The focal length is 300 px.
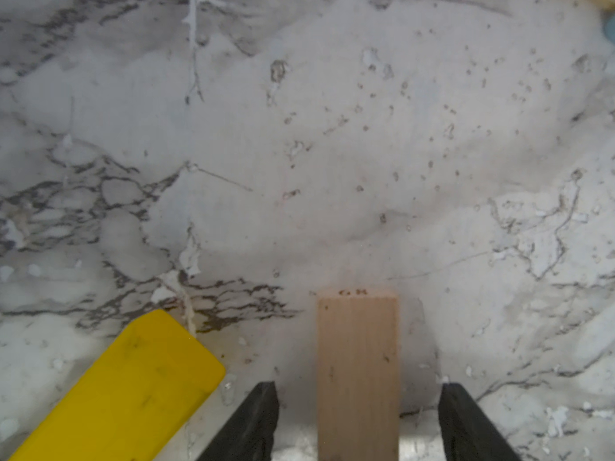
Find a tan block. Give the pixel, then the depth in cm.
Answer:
(357,389), 8.4 cm

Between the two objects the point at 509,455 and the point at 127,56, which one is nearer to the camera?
the point at 509,455

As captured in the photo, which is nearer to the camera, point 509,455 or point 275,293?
point 509,455

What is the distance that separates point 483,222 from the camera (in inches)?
3.78

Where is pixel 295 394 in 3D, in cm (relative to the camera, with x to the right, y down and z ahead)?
(-0.3, 5.3, 10.5)

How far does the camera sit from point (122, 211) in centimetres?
10.9

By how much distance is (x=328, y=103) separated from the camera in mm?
100

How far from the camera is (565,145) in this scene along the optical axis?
92 mm

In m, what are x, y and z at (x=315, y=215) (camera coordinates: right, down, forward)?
(0.004, -0.005, 0.102)

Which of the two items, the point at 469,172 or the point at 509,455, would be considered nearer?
the point at 509,455

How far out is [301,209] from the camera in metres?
0.103

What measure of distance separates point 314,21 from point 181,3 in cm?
4.3

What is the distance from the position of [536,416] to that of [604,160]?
0.295ft

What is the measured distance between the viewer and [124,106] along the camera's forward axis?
0.107 metres

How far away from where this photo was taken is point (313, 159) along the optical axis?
4.00 inches

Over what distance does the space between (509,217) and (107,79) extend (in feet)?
0.464

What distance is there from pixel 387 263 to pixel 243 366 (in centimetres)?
5.9

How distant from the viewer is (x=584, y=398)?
0.094 meters

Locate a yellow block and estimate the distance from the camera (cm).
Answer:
(119, 405), 9.3 cm
